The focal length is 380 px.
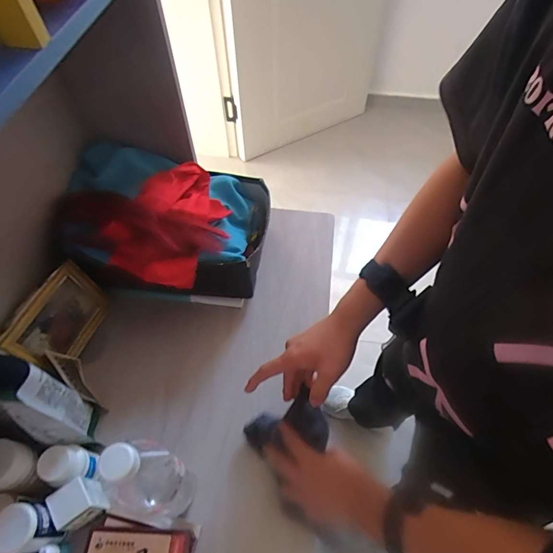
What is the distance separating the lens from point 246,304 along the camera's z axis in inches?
26.28

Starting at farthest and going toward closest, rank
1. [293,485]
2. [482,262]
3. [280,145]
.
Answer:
[280,145]
[293,485]
[482,262]

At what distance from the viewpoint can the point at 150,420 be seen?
0.561m

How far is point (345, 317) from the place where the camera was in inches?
17.34

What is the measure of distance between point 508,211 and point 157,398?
0.536m

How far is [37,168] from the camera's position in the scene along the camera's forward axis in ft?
1.982

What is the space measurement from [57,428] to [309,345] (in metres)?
0.315

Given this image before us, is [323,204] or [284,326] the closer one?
[284,326]

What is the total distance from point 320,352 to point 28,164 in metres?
0.520

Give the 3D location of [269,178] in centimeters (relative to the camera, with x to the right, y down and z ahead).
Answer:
(-4.0, -54.5, 212.5)

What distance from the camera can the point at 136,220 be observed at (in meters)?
0.564

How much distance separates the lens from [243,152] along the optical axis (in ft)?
6.486

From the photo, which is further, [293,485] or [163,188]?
[163,188]

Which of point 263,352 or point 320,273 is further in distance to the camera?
point 320,273

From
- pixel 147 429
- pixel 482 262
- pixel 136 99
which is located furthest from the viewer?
pixel 136 99

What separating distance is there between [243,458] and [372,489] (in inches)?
7.34

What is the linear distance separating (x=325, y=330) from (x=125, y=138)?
0.524 meters

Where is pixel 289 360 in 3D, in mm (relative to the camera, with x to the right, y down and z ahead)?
(16, 103, 455)

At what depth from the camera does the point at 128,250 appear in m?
0.559

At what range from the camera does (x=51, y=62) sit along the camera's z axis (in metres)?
0.317

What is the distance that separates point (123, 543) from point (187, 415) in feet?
0.561

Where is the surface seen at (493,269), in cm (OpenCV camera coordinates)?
(23.7, -0.7, 40.3)

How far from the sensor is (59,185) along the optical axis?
2.207 feet
